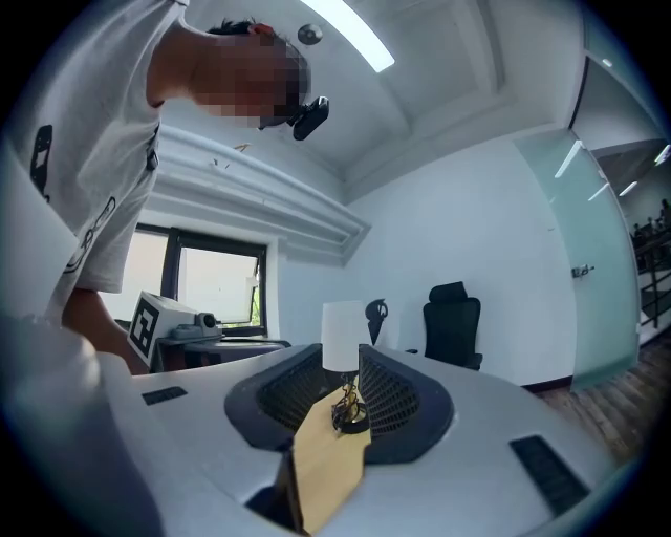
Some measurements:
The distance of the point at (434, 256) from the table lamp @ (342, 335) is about 1.4m.
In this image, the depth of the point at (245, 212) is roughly 1.3m.
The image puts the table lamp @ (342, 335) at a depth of 0.4m.
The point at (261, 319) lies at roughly 1.5m from the camera.
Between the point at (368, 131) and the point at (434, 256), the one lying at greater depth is the point at (368, 131).
